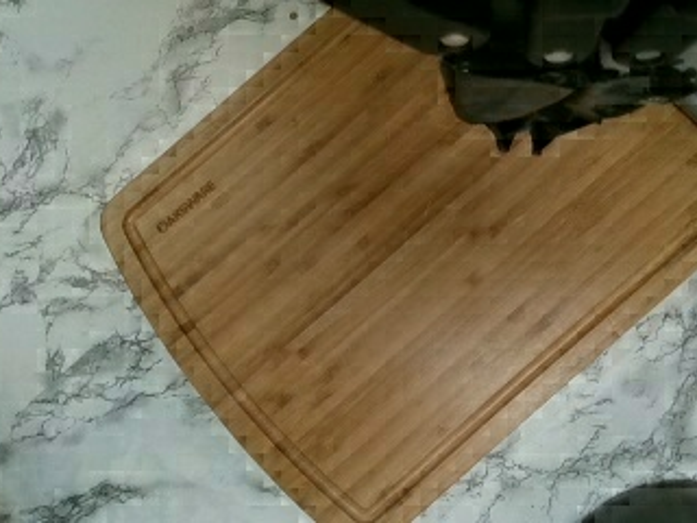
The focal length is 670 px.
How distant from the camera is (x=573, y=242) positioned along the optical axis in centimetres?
42.5

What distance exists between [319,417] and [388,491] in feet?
0.212

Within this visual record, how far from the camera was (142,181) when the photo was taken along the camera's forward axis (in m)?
0.493

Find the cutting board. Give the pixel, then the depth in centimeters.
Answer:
(423, 295), 43.8 centimeters

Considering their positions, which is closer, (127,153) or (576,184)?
(576,184)

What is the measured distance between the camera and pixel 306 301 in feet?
1.482

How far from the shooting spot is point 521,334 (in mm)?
424

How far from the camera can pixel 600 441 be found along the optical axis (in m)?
0.424

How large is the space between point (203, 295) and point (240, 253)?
37 millimetres

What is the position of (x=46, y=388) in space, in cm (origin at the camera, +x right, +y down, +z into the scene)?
(-20.9, 8.9, 49.1)

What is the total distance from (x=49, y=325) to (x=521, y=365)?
1.085ft

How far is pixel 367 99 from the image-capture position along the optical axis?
0.460 meters

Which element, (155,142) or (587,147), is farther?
(155,142)

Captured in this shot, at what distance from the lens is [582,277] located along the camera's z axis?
42.1cm

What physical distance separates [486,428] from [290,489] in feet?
0.436

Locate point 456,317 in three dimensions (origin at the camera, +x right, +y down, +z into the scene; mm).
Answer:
(70, 36, 433)

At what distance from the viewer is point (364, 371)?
44.0cm
